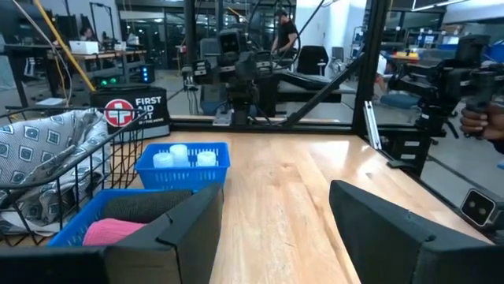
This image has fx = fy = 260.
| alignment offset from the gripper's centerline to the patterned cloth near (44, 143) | left 29.9 cm and down 6.1 cm |
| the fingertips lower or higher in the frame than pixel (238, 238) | higher |
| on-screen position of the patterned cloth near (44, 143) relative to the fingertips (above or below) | above |
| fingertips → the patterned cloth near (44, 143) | 38.2 cm |
